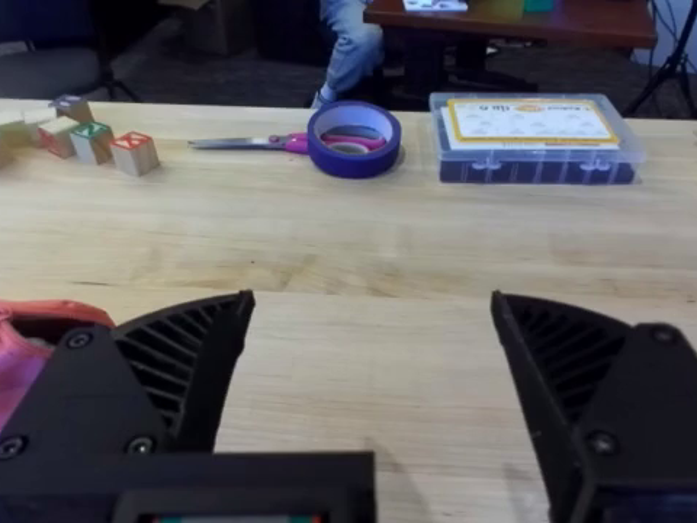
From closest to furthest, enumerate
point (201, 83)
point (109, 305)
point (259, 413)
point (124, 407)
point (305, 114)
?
point (124, 407) → point (259, 413) → point (109, 305) → point (305, 114) → point (201, 83)

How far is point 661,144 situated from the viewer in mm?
564

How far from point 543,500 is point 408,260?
0.204 m

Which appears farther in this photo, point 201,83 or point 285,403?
point 201,83

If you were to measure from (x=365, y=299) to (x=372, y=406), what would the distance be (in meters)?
0.092

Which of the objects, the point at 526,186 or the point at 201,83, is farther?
the point at 201,83

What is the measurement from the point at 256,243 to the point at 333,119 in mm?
184

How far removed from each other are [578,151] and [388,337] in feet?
0.882

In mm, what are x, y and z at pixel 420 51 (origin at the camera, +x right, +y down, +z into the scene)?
(190, -555, 1389)

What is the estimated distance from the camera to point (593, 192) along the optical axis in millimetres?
498

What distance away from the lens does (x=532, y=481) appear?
11.50 inches

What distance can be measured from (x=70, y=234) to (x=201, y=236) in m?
0.113

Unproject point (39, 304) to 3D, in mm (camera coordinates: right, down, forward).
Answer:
(-162, 22, 285)

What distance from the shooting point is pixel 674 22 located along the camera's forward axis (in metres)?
2.344

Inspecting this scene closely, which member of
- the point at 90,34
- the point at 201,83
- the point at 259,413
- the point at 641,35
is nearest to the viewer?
the point at 259,413

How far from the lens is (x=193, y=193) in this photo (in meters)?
0.509

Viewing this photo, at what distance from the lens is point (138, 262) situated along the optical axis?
0.435m

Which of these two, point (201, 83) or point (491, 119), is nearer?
point (491, 119)

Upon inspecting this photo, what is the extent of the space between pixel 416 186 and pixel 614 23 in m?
1.033

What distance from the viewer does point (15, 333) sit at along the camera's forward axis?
26.8 centimetres

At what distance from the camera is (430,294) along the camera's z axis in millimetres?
402

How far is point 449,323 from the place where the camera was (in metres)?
0.380

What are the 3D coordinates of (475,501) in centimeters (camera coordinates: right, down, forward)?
(6.8, 12.9, 28.5)
